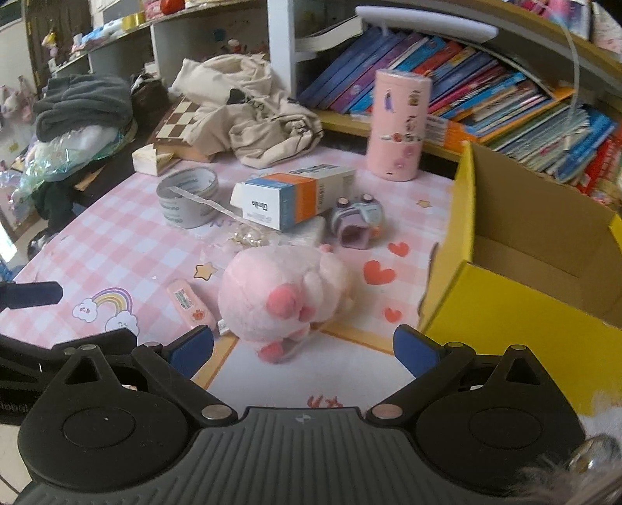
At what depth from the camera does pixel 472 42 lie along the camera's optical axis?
32.8cm

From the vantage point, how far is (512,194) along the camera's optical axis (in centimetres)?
27.4

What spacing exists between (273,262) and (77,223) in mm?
393

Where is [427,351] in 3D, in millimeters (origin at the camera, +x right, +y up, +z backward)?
(48, -35, -100)

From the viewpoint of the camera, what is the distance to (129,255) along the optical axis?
31.4cm

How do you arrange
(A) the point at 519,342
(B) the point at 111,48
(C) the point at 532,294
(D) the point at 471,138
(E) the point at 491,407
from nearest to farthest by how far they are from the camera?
(E) the point at 491,407 → (C) the point at 532,294 → (A) the point at 519,342 → (D) the point at 471,138 → (B) the point at 111,48

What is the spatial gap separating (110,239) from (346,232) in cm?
31.1

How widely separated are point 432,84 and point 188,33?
2.277ft

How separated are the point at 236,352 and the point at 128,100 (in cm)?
54.8

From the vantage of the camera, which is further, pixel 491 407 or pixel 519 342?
pixel 519 342

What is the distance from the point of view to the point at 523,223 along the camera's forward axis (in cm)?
28.5

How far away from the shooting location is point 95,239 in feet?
1.110

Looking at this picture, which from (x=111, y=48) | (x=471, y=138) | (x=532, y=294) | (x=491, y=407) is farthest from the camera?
(x=111, y=48)

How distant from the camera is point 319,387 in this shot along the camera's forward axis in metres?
0.209

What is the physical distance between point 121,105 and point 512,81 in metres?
0.726

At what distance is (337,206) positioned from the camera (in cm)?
30.9

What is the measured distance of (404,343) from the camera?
0.119 metres

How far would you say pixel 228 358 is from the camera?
0.743 ft

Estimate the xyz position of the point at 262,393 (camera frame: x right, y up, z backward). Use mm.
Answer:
(-30, -103, -205)

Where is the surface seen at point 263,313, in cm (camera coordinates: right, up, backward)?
(-2.5, -3.5, -18.6)

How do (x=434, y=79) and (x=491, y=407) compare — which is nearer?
(x=491, y=407)

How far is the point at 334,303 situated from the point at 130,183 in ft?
1.433

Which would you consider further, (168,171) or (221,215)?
(168,171)
